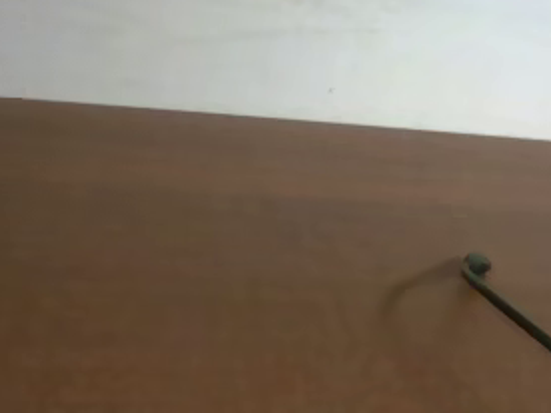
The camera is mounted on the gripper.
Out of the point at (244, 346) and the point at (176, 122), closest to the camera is the point at (244, 346).
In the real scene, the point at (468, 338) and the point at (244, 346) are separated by 13 cm, point to point.
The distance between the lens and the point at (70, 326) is 35 cm.
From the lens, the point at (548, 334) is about 39 cm away.
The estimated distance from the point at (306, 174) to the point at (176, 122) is 14 cm.
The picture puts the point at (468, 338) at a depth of 38 cm.
